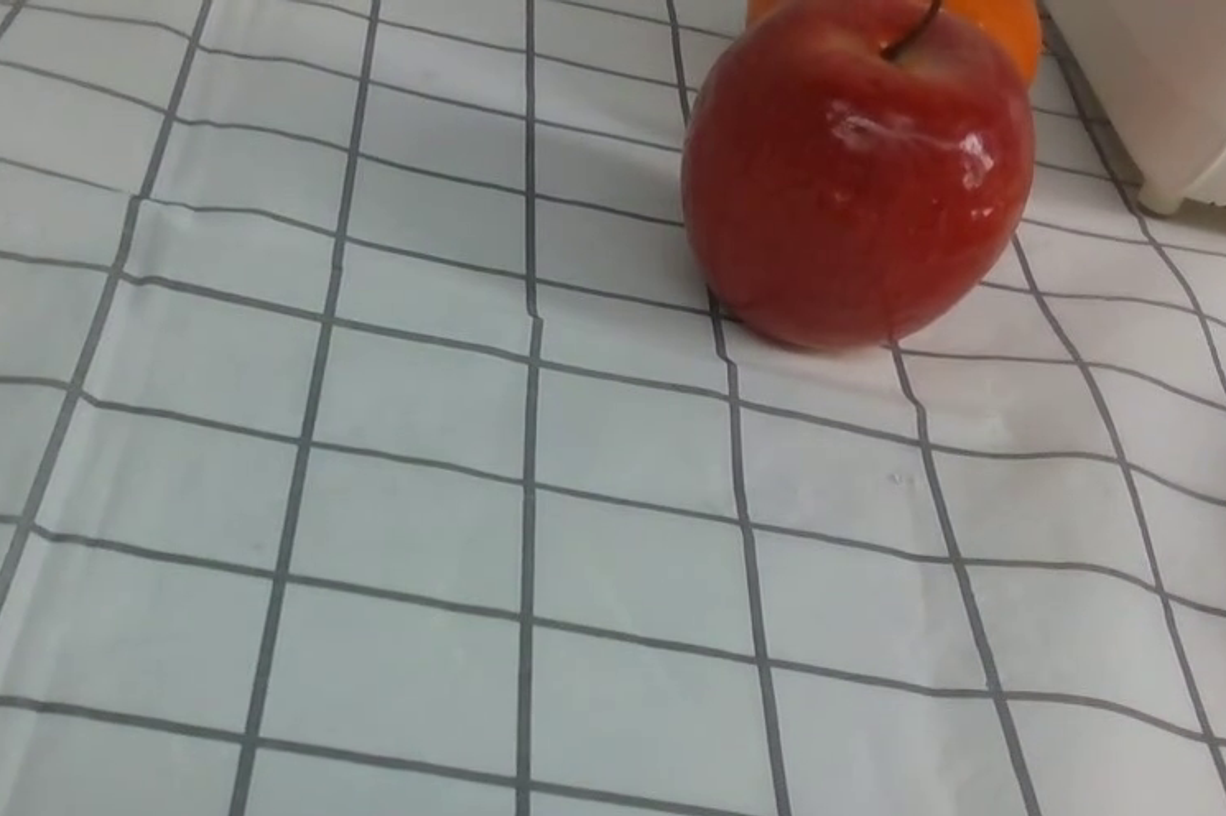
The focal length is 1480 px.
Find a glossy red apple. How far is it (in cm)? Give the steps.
Pixel: (858, 175)
Edges: (682, 176), (1034, 176)
Apparent size = 1034 - 682 = 352 px
True size: about 7.0 cm
Depth = focal length * true size / apparent size = 1480 * 7.0 / 352 = 29.4 cm
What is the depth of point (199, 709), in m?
0.228
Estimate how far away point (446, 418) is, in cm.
29.2
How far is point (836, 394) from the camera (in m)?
0.331
